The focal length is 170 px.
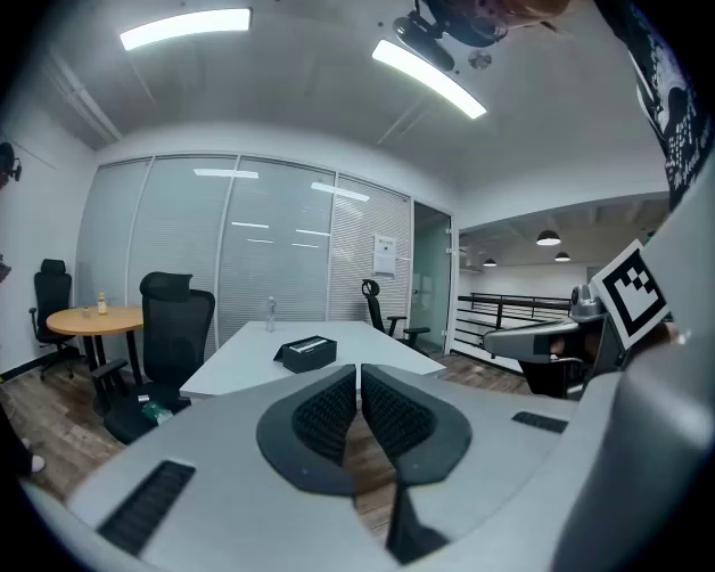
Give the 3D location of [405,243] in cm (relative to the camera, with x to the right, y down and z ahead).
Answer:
(63.8, -56.4, 217.8)

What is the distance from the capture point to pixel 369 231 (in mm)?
1962

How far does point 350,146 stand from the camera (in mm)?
1848

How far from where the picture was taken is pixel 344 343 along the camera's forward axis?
961mm

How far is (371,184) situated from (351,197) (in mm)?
368

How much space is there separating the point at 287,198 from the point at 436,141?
272.1 cm

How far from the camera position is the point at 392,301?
2.107 meters

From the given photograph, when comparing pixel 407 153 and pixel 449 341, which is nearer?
pixel 407 153

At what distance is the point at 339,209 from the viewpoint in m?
1.812

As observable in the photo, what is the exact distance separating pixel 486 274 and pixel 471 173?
2.701 meters

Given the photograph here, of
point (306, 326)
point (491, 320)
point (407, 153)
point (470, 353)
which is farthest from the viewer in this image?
point (491, 320)

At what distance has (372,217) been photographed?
1.982m

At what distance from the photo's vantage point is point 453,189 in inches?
103.27

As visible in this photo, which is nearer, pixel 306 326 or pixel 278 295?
pixel 306 326

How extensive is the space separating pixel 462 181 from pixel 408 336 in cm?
288.9

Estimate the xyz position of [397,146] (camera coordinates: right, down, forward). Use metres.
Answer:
(0.612, -2.109, 2.128)

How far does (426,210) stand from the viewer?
2427mm

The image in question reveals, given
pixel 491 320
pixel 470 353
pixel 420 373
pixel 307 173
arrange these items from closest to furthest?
pixel 420 373 → pixel 307 173 → pixel 470 353 → pixel 491 320

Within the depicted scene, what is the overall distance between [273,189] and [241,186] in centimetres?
33.4

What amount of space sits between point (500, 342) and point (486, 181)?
10.833 feet

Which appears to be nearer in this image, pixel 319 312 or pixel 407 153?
pixel 319 312

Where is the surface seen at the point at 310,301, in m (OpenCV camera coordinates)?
(-0.481, 0.157, 1.707)

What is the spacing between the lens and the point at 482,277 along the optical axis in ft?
13.308
